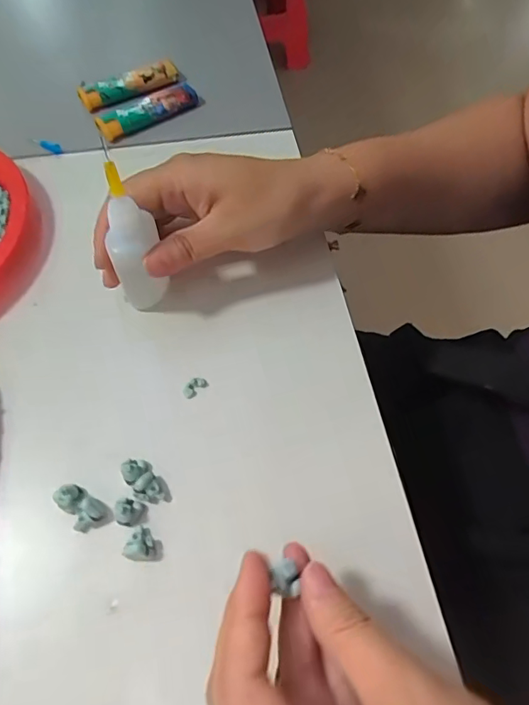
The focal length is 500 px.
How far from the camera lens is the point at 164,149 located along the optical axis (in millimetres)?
369

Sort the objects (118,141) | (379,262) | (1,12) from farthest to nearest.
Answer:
1. (1,12)
2. (379,262)
3. (118,141)

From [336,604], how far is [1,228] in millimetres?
280

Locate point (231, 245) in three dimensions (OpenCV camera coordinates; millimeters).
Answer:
(-18, -57, 263)

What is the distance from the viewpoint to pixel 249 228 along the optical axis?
25.6 cm

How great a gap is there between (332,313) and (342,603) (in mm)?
159

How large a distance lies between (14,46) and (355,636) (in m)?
1.07

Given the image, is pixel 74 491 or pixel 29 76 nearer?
pixel 74 491

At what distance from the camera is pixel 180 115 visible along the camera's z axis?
38.1cm

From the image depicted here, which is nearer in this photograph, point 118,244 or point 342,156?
point 118,244

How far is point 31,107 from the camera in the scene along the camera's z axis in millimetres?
1106

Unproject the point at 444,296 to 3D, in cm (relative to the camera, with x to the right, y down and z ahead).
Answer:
(19.5, -6.1, 53.5)

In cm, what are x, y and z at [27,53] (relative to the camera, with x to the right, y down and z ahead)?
(-43.0, -54.3, 90.0)

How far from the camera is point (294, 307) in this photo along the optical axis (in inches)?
11.30

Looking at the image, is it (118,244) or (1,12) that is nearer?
(118,244)

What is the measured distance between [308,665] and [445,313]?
450 mm

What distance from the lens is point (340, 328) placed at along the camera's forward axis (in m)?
0.28

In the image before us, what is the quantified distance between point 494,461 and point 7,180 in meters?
0.37

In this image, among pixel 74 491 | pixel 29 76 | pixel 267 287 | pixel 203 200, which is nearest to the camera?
pixel 74 491

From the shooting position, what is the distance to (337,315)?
279 millimetres

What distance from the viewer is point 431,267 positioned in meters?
0.52

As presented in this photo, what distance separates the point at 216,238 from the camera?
257mm

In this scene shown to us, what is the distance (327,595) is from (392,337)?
39.5 centimetres
